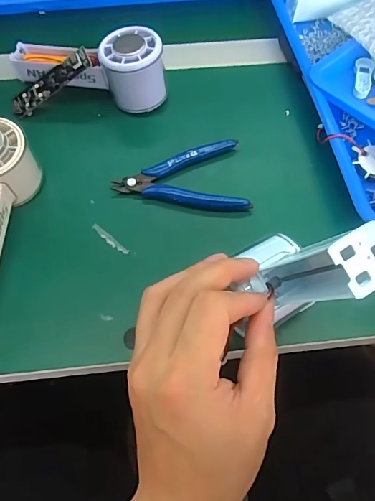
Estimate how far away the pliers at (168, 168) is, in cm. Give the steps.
Edge pixels: (111, 182), (252, 207)
Real size across the view ≈ 12.7 cm
Size in pixels = sqrt((252 - 111)^2 + (207 - 182)^2) = 143 px
Focal length ≈ 430 px
Distance from the camera = focal length * real size / size in pixels = 430 * 12.7 / 143 = 38.2 cm
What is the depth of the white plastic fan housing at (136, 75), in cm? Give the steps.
Edge pixels: (132, 26), (132, 113)
Real size across the view ≈ 8.4 cm
Size in pixels = 113 - 26 = 87 px
Distance from the camera = focal length * real size / size in pixels = 430 * 8.4 / 87 = 41.5 cm
